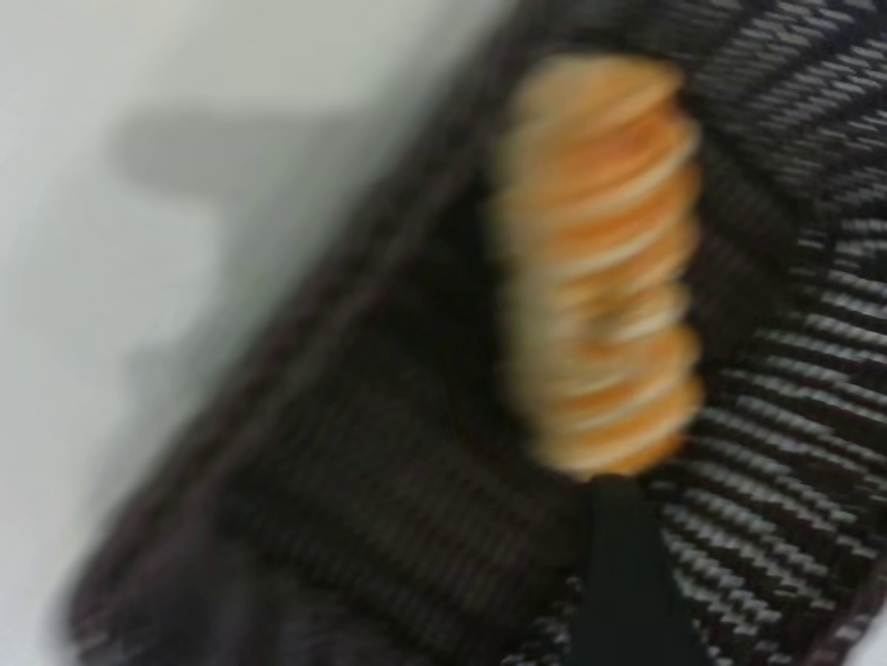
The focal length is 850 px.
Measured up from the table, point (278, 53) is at 0.0cm.
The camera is 31.9cm above the table.
